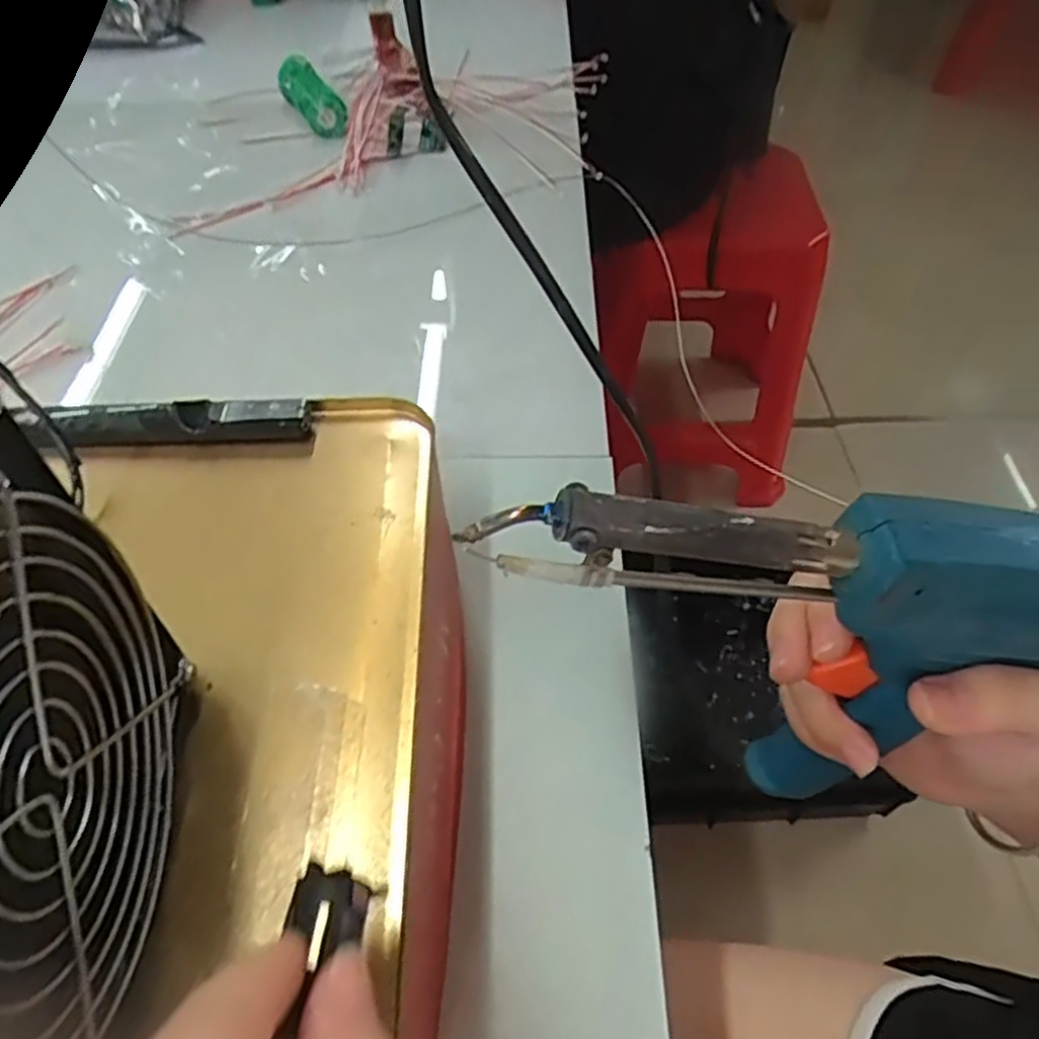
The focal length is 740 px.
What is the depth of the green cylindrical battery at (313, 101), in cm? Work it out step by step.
Opposite edges: (281, 63), (344, 134)
True span ≈ 7.5 cm
Apparent span = √((344 − 281)² + (134 − 63)²) = 95 px
Depth = focal length × true span / apparent span = 740 × 7.5 / 95 = 58.4 cm
